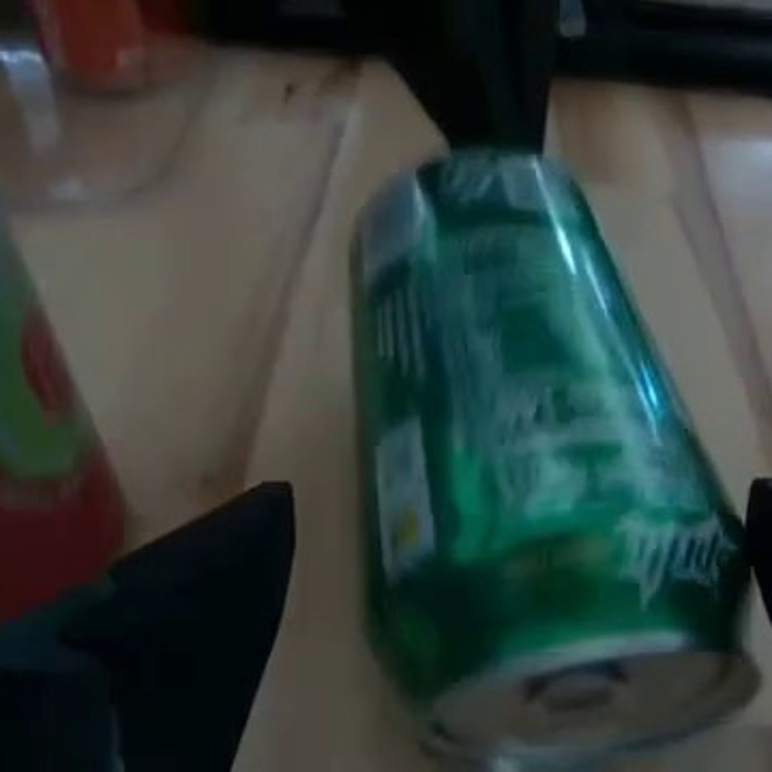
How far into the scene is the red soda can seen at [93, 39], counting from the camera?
It's roughly 0.283 m from the lens.
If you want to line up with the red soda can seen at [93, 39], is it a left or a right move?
For the red soda can seen at [93, 39], it's left.
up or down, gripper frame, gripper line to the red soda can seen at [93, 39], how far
0.090 m up.
